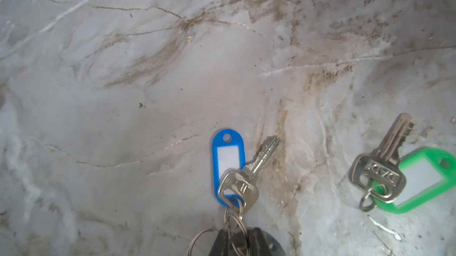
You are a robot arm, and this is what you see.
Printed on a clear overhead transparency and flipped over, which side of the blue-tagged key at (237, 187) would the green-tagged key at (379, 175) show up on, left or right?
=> left
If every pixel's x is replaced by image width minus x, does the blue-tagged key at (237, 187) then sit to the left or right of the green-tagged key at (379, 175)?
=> right
